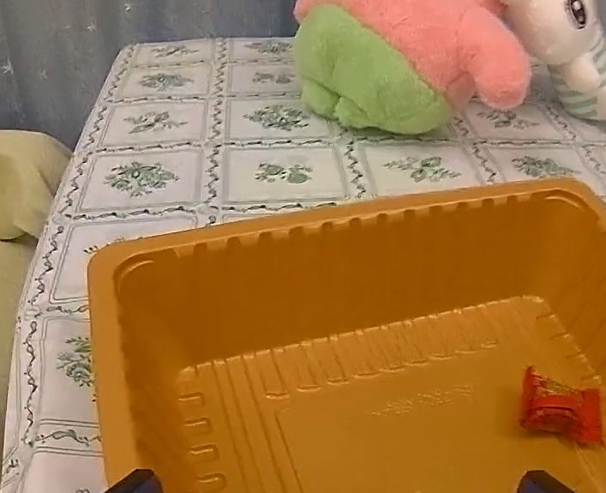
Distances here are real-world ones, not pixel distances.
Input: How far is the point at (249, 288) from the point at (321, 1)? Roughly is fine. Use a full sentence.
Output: The Euclidean distance from the point at (249, 288) to the point at (321, 1) measures 278 mm.
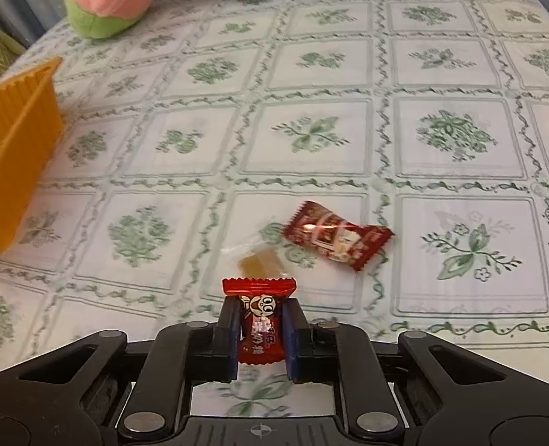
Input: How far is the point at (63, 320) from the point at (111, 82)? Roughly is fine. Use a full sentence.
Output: The Euclidean distance from the point at (63, 320) to the point at (111, 82) measures 272 mm.
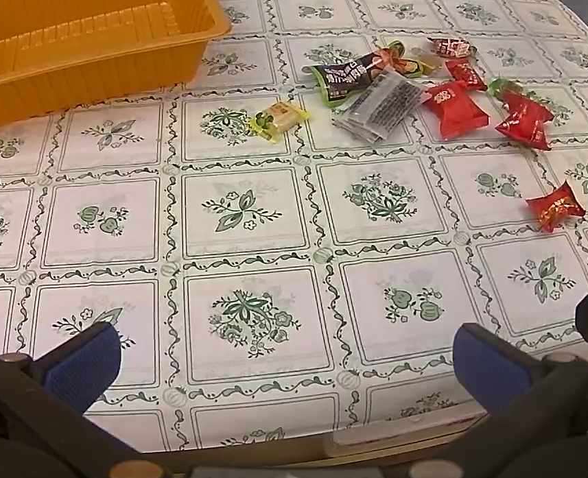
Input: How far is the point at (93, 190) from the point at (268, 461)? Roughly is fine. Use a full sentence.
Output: The Euclidean distance from the point at (93, 190) to the point at (268, 461) measures 231 mm.
